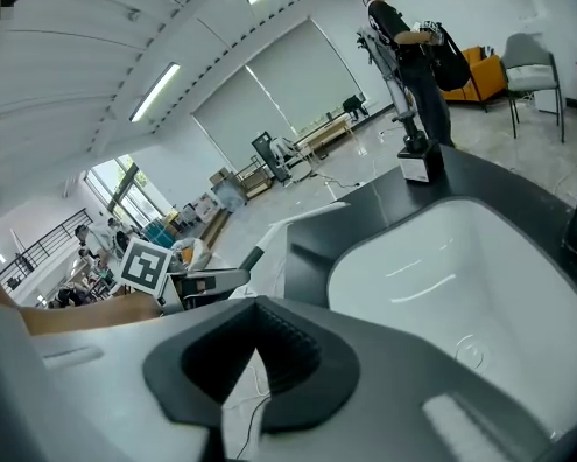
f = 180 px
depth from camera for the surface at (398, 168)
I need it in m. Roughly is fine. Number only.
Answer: 0.4
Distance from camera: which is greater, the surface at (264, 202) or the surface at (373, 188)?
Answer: surface at (264, 202)
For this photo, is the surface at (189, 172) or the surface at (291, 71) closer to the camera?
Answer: surface at (291, 71)
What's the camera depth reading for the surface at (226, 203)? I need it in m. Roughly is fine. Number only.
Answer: 4.2
